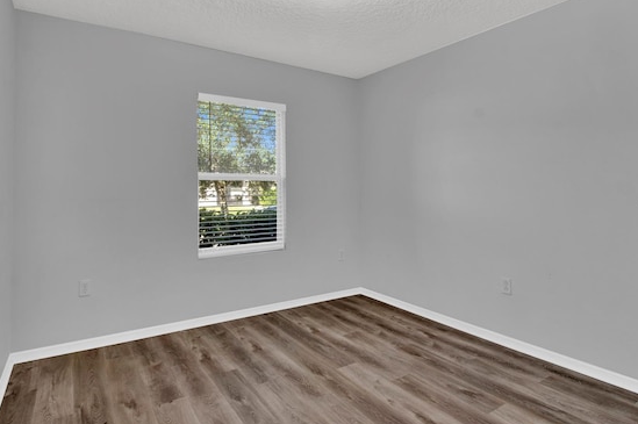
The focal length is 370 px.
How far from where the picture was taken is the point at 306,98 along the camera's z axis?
4.04 m

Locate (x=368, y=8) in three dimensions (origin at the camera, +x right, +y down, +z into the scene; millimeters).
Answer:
(361, -1478, 2686)

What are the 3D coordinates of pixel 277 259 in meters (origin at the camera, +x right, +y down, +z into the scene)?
(-0.44, 0.49, 3.88)

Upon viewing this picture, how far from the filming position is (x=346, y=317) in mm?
3661

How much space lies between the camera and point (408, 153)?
387cm

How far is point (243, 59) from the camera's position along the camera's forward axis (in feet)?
11.8

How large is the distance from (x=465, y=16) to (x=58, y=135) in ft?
10.6

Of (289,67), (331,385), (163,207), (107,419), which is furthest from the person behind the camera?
(289,67)

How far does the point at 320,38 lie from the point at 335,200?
5.79ft

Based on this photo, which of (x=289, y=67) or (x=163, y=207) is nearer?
(x=163, y=207)

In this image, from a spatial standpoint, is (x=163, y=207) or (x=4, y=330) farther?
(x=163, y=207)

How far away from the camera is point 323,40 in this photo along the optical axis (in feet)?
10.6

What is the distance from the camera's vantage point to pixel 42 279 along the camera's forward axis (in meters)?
2.74

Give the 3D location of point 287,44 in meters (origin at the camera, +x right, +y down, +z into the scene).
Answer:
(-0.29, -1.52, 3.34)

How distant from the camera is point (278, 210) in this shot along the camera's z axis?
3.97 meters

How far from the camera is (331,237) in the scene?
4297 millimetres

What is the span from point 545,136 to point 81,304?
375 centimetres

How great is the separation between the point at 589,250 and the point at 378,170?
216 cm

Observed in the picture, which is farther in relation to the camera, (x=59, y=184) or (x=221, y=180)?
(x=221, y=180)

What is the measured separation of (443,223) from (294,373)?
1919mm

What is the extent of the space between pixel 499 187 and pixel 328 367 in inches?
77.2

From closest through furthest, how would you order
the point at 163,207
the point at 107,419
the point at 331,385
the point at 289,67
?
the point at 107,419
the point at 331,385
the point at 163,207
the point at 289,67

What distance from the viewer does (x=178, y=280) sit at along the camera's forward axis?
3310 mm
